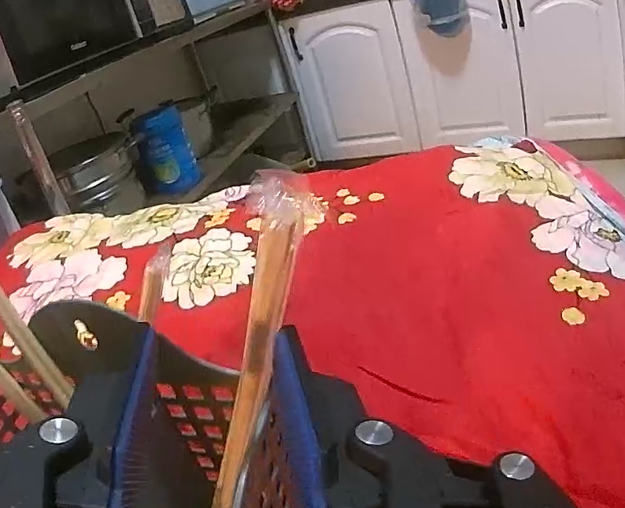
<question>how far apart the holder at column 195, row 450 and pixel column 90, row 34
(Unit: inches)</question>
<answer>35.4 inches</answer>
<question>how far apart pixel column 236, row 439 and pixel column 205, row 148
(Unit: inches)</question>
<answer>46.0 inches</answer>
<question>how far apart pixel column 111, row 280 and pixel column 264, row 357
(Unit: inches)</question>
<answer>14.4 inches</answer>
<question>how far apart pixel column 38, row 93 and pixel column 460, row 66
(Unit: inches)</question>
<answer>52.5 inches</answer>
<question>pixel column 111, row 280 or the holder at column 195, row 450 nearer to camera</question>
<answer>the holder at column 195, row 450</answer>
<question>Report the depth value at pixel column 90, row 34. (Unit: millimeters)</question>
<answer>831 millimeters</answer>
